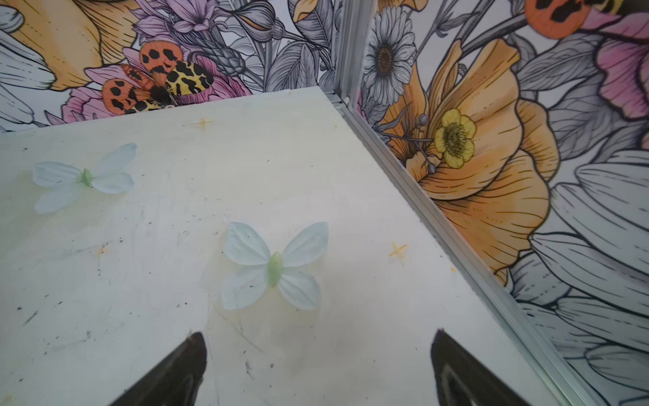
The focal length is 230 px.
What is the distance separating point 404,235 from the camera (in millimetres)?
244

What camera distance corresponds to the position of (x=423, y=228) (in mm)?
250

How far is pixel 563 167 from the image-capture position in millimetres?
194

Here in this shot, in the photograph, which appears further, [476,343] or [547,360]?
[547,360]

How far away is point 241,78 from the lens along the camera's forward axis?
0.377 meters

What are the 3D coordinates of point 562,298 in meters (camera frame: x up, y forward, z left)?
(-0.081, 0.220, -0.236)

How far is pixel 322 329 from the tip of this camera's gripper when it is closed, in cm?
9.9

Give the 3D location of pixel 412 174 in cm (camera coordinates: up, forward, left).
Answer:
(5.1, 36.3, -14.9)

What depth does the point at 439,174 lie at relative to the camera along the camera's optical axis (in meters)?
0.317

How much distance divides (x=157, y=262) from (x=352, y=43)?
0.405 metres

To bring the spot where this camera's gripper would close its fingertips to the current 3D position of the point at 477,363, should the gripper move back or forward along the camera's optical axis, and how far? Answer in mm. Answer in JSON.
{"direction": "back", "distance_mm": 21}

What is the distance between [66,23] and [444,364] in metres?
0.457

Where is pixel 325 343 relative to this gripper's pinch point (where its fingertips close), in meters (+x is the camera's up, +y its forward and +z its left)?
(-0.048, 0.085, -0.004)

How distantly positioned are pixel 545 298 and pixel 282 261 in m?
0.271

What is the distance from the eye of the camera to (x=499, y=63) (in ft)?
0.713

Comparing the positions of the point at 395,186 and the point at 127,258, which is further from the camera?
the point at 395,186

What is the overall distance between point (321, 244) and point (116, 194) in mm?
231

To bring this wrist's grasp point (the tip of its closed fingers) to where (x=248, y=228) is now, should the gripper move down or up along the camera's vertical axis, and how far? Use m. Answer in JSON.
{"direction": "up", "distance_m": 0.031}

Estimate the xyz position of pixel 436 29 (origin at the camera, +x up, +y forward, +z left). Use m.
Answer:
(0.197, 0.267, -0.138)

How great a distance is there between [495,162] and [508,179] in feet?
0.069

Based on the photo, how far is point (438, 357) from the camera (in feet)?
0.289

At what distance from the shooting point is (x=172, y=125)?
12.57 inches

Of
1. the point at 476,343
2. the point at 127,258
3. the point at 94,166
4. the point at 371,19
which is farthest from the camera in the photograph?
the point at 371,19

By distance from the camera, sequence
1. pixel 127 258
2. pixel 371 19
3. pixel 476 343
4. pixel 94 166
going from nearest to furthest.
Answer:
pixel 476 343, pixel 127 258, pixel 94 166, pixel 371 19

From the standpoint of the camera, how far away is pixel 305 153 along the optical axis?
0.306 meters

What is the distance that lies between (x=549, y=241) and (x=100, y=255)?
16.65 inches

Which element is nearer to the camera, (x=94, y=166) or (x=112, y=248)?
(x=112, y=248)
